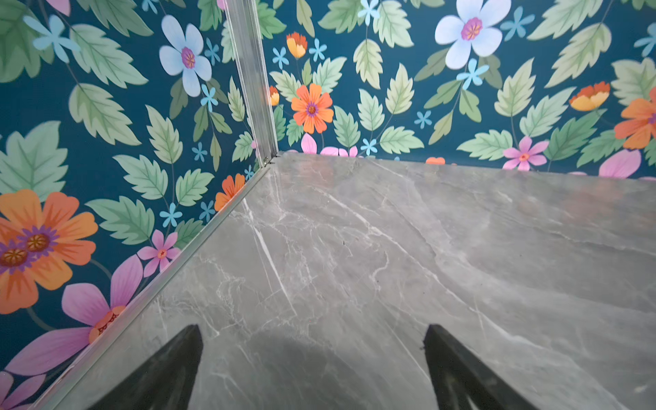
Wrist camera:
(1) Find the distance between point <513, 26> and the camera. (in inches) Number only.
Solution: 12.5
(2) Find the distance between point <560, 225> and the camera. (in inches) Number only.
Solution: 10.7
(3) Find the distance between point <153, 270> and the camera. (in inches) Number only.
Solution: 12.7
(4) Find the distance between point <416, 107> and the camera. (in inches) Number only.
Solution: 15.8
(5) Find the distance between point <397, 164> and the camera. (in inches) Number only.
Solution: 16.3
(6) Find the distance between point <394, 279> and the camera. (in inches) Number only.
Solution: 9.1
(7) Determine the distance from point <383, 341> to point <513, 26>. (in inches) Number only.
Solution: 16.6
